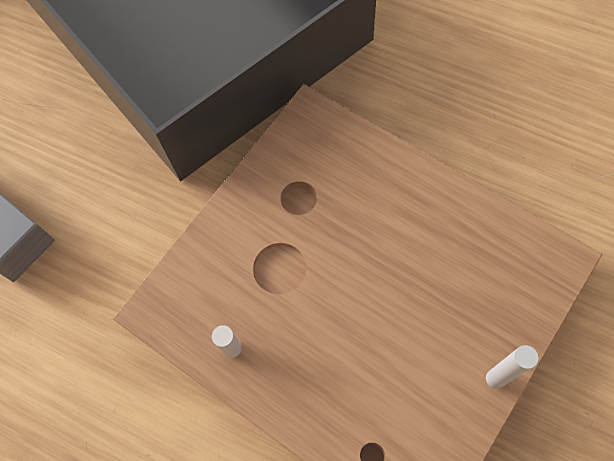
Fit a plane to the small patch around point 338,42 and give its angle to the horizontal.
90 degrees.
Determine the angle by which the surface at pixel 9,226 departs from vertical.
90 degrees.
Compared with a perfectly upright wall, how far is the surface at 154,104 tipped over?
90 degrees.
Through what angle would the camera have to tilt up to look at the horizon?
68 degrees.
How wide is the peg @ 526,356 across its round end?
0.8 cm.
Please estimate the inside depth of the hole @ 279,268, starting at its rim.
0.4 cm.
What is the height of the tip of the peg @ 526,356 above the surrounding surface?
4.9 cm.
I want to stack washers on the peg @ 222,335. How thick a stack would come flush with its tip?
2.4 cm.
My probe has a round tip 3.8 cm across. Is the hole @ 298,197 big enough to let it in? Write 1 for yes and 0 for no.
0
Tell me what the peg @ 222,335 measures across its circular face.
0.9 cm.
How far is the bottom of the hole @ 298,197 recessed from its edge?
0.7 cm.
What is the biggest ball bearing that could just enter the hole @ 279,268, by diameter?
2.5 cm.
